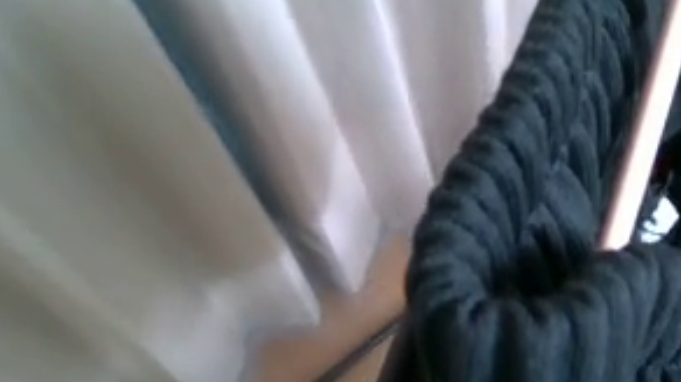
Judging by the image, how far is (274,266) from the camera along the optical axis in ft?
3.783

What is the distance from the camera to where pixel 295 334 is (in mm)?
1342

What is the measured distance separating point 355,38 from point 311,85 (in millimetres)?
80

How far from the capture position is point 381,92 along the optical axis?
106.0cm

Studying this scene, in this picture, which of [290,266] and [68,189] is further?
[290,266]

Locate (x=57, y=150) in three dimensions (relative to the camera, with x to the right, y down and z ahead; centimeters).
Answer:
(-27.9, -3.8, 83.6)

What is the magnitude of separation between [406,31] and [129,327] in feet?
1.747

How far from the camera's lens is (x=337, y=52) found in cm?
96.9

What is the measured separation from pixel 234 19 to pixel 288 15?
3.54 inches

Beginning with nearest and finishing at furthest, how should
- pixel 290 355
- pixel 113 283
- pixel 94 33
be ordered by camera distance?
pixel 94 33 < pixel 113 283 < pixel 290 355

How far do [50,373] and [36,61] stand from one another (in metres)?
0.477

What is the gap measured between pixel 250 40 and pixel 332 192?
13.26 inches

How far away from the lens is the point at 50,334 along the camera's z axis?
3.329 ft

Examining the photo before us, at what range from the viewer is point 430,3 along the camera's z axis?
39.63 inches

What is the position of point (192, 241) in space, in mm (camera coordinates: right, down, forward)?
(-188, 68, 1050)

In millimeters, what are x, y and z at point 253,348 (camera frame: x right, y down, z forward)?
(-145, 273, 1336)

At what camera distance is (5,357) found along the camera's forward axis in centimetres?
98.7

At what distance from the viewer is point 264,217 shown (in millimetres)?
1061

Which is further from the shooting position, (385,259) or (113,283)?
(385,259)

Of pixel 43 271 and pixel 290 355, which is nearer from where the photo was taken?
pixel 43 271

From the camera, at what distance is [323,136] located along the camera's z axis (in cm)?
105.5

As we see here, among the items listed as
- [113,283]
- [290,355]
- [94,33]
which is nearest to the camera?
[94,33]

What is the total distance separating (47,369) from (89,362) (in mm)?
64
